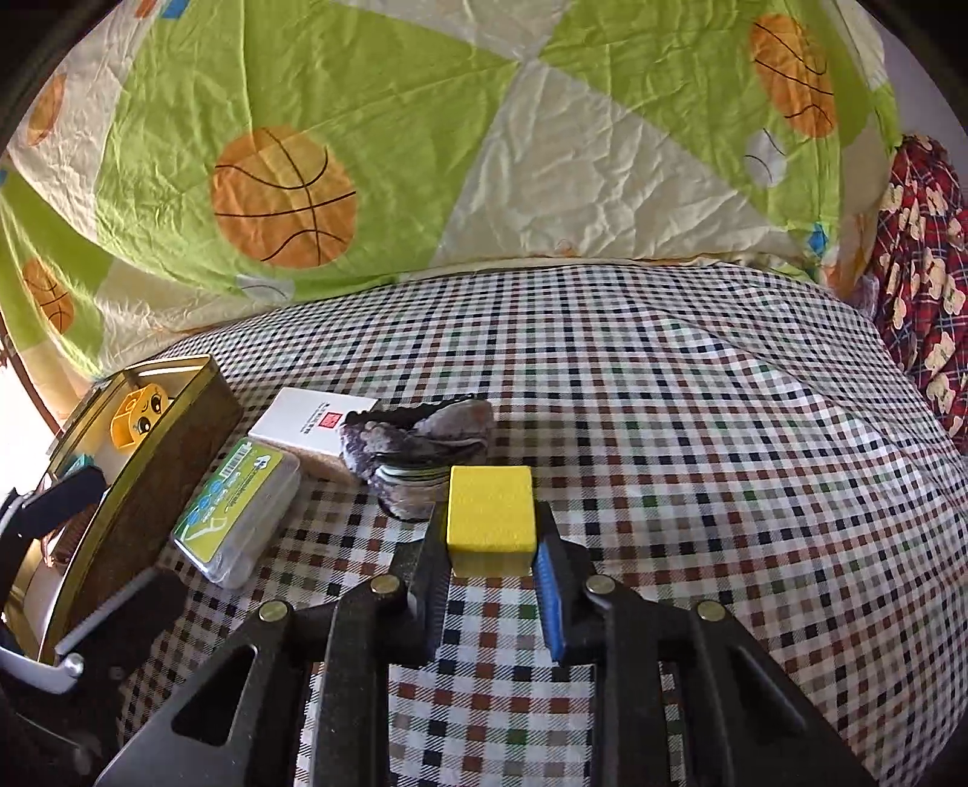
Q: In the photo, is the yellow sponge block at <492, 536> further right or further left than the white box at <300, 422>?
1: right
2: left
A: 1: right
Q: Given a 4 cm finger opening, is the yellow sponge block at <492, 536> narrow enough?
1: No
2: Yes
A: 2: Yes
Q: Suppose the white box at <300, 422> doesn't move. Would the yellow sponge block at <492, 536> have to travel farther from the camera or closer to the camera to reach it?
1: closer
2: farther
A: 2: farther
